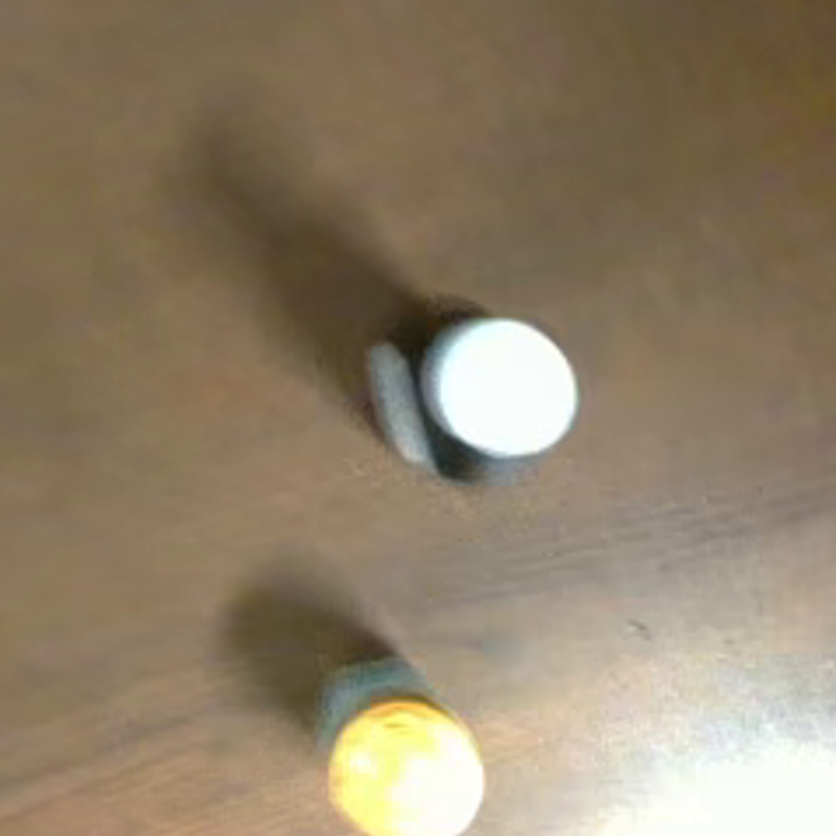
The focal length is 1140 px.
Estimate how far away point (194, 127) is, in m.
0.388
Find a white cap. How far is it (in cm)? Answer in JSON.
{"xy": [498, 369], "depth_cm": 26.7}
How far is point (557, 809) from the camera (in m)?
0.364
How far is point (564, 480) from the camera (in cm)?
37.9
